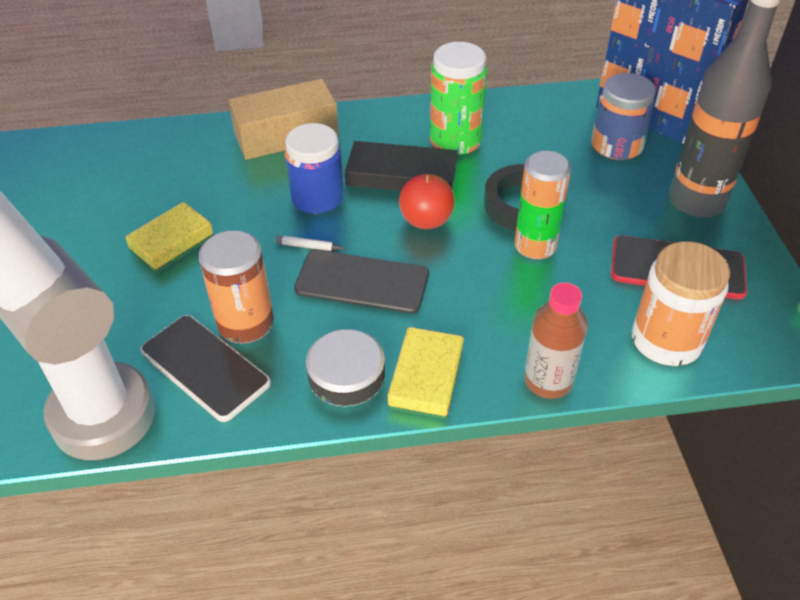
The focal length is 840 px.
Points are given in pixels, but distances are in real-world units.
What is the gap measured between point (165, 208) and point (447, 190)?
0.377 meters

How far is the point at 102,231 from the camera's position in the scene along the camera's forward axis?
109.5 centimetres

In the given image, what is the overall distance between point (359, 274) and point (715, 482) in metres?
1.066

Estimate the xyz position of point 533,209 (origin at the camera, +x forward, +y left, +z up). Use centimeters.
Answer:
(99.3, -15.7, 10.6)

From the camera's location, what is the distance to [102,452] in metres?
0.857

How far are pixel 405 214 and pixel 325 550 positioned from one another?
36.81 inches

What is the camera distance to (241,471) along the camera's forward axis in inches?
73.55

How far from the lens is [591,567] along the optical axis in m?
1.714

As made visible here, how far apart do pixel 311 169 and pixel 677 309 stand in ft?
1.536

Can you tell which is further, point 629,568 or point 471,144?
point 629,568

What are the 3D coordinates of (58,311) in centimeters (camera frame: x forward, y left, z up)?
(71.9, 29.1, -1.0)

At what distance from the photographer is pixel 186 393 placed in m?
0.924

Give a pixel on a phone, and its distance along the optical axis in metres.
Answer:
[362, 281], 1.021 metres

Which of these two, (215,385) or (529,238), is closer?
(215,385)

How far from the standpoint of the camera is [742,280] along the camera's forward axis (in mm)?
1017

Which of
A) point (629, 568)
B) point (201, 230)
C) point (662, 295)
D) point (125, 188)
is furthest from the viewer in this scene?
point (629, 568)

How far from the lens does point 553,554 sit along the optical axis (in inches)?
68.24

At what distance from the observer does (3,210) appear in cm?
65.4
